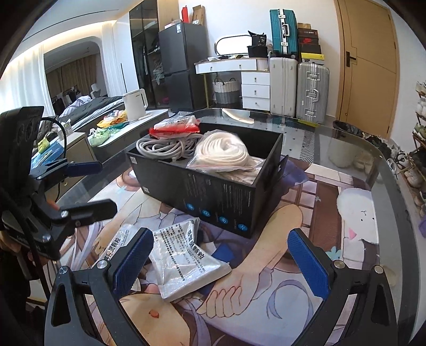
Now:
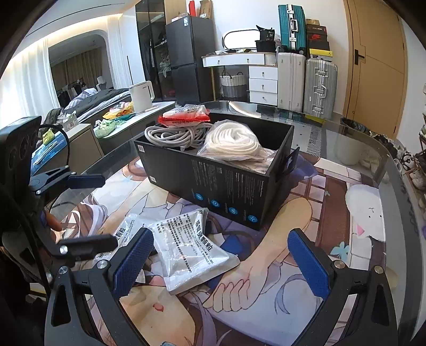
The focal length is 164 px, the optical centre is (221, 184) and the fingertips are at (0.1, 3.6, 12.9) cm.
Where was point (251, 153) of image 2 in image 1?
[240, 163]
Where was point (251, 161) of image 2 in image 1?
[239, 171]
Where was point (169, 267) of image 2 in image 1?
[163, 275]
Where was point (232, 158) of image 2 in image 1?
[220, 170]
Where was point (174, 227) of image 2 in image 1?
[167, 237]
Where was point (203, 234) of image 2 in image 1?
[195, 243]
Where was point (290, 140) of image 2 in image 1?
[280, 148]
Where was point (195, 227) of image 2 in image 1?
[187, 236]
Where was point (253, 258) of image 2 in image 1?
[244, 265]
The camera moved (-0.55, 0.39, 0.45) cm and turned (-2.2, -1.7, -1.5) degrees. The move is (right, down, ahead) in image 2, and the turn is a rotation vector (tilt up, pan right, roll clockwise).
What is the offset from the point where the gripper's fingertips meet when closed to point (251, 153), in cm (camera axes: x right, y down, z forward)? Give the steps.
Match in image 1: (240, 163)
Lens distortion: small
Corrected for the turn = (240, 163) rotated by (2.2, 1.7, 1.5) degrees = (246, 157)
Shift in x = 246 - 251 = -5 px, too small to triangulate
Estimated depth ≈ 16.2 cm
Right of the camera = (x - centre x) * depth / focal length = (251 - 221) * 16.2 / 164 = 3.0 cm
Down from the camera = (y - centre y) * depth / focal length = (153 - 184) * 16.2 / 164 = -3.1 cm
From the fingertips = (right, down, depth) - fingertips = (3.0, -3.1, 16.2) - (0.1, 3.6, 12.9) = (2.9, -6.7, 3.3) cm
Between the fingers? no
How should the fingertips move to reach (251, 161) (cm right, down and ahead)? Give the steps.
Match in image 1: (239, 171)
Lens distortion: small
Corrected for the turn = (239, 171) rotated by (2.2, 1.7, 1.5) degrees = (244, 165)
Shift in x = 244 - 251 = -7 px, too small to triangulate
Estimated depth ≈ 16.7 cm
Right of the camera = (x - centre x) * depth / focal length = (251 - 221) * 16.7 / 164 = 3.1 cm
Down from the camera = (y - centre y) * depth / focal length = (161 - 184) * 16.7 / 164 = -2.3 cm
From the fingertips = (right, down, depth) - fingertips = (3.1, -2.3, 16.7) - (0.1, 3.6, 12.9) = (3.0, -5.9, 3.8) cm
Between the fingers? no
